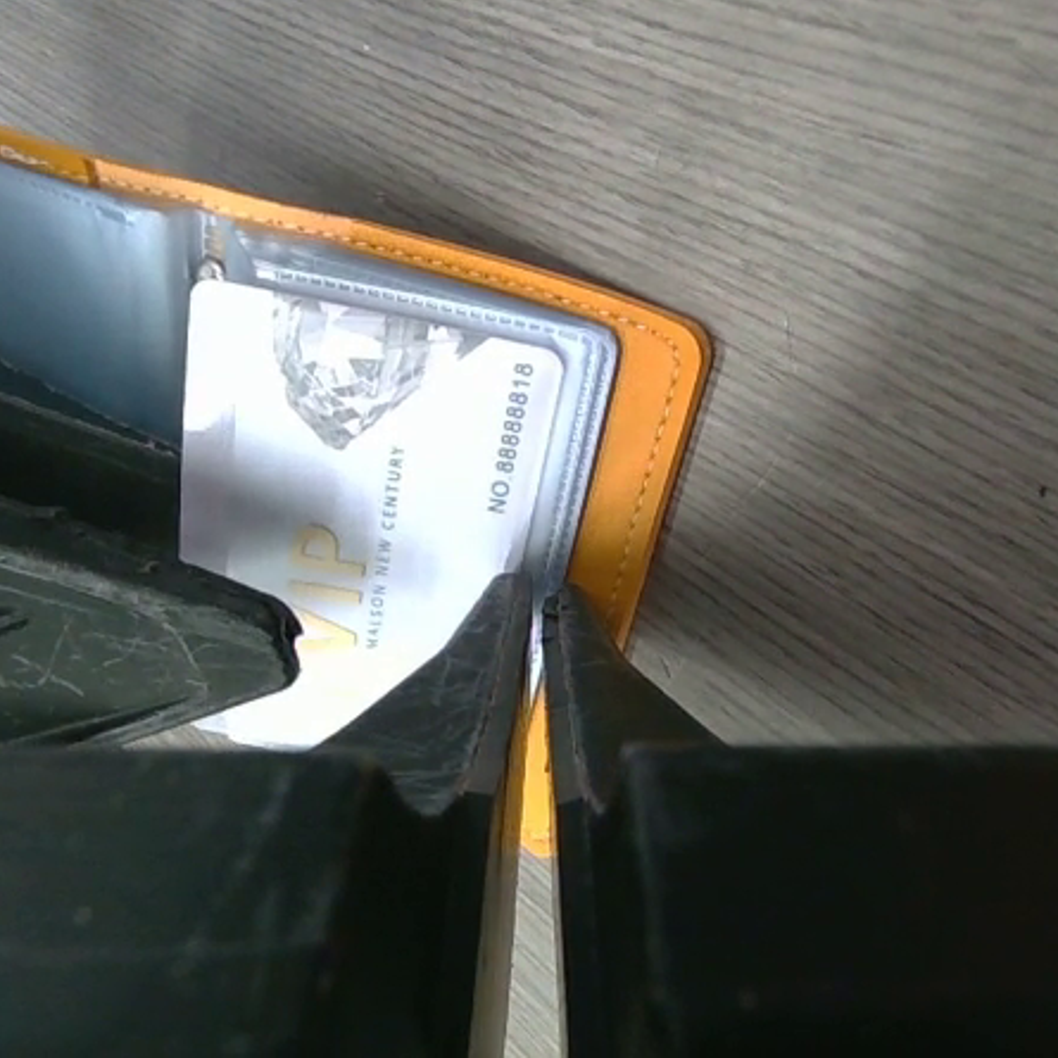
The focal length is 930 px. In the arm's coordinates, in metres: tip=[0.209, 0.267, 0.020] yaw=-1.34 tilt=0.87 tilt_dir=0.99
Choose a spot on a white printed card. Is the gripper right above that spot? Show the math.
White printed card: at (383, 464)
Going straight down, the gripper lands at: (538, 597)
Offset right in the image ≈ -0.020 m
Offset up in the image ≈ 0.021 m
Image right, in the arm's axes = (cos(yaw), sin(yaw)) = (cos(-1.34), sin(-1.34)) = (0.229, -0.973)
Image up, in the arm's axes = (-sin(yaw), cos(yaw)) = (0.973, 0.229)
Move = offset right × image right + offset up × image up = -0.020 × (0.229, -0.973) + 0.021 × (0.973, 0.229) = (0.016, 0.024) m
Target = tip + move = (0.209, 0.267) + (0.016, 0.024) = (0.225, 0.291) m
Length of the move = √(0.016² + 0.024²) = 0.029 m
Lined up (within 0.02 m)? 0.029 ≥ 0.02, so no
